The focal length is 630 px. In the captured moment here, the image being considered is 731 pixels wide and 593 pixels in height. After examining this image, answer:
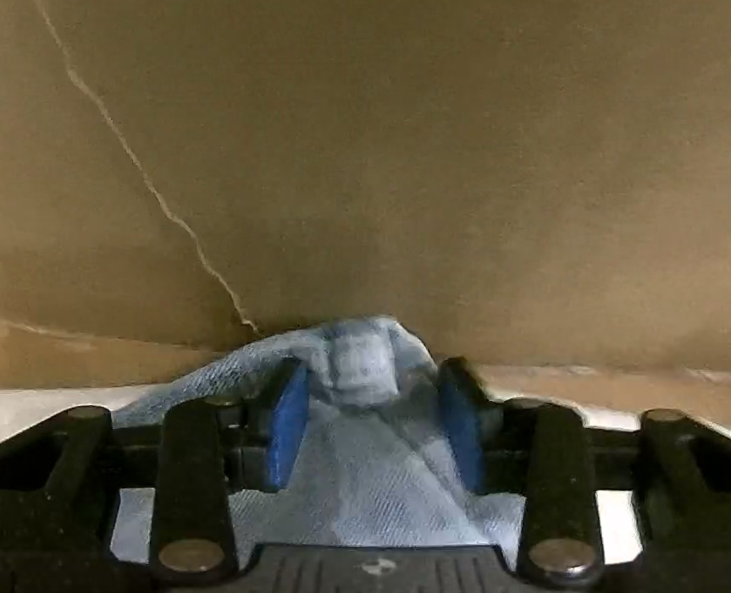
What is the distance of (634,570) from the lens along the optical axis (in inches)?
2.12

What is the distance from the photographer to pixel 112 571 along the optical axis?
0.054 meters

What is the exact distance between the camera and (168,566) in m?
0.057

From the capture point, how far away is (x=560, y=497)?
0.069 metres

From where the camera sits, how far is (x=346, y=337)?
154 millimetres

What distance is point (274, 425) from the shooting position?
10.2 centimetres

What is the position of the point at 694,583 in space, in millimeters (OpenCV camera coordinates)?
(31, 28, 50)

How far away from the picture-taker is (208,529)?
0.064m

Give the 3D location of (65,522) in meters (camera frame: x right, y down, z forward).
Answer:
(-0.033, 0.025, 0.060)

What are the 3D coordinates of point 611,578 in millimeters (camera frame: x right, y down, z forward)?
(24, 29, 55)

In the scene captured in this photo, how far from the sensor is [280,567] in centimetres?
5.7

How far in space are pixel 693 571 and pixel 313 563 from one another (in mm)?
37

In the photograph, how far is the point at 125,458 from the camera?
87mm
